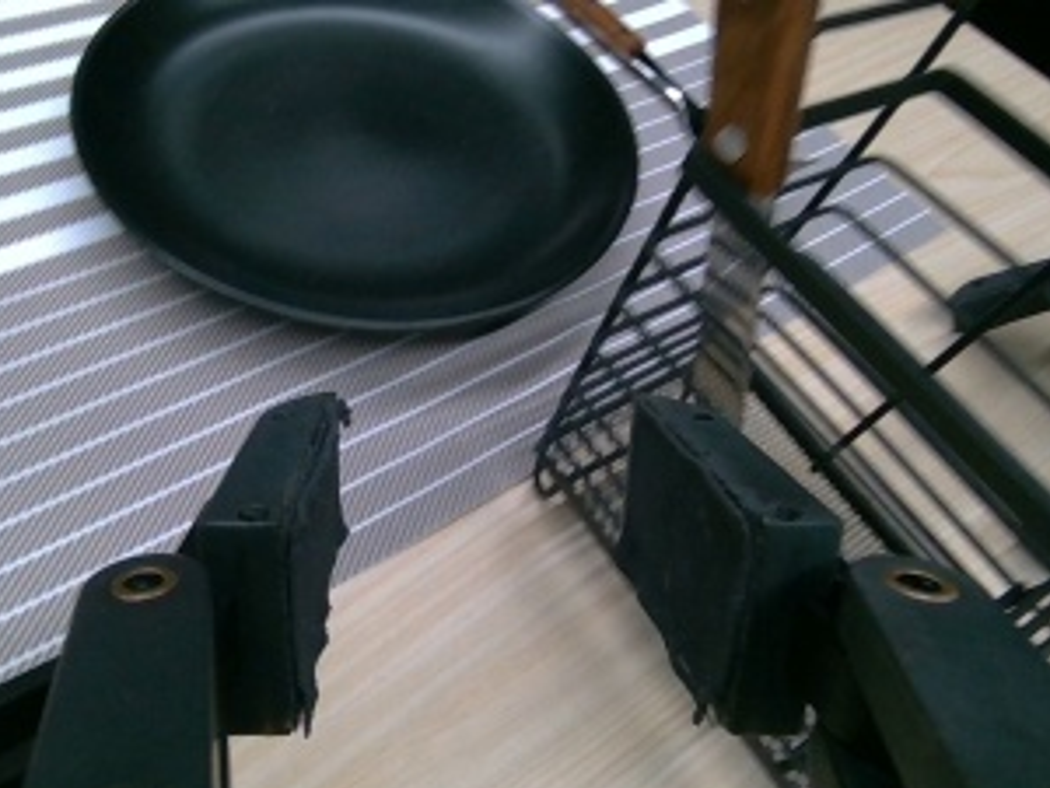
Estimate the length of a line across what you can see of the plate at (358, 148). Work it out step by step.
Real size ≈ 19.7 cm
Edge pixels: (85, 166), (635, 166)
Apparent size = 635 − 85 = 550 px
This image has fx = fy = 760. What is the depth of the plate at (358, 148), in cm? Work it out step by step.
Depth = focal length × real size ÷ apparent size = 760 × 19.7 ÷ 550 = 27.2 cm
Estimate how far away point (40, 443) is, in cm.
22.7
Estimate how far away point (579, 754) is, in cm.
20.5
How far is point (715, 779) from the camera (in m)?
0.206
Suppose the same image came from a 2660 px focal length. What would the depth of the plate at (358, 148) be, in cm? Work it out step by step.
Depth = focal length × real size ÷ apparent size = 2660 × 19.7 ÷ 550 = 95.3 cm
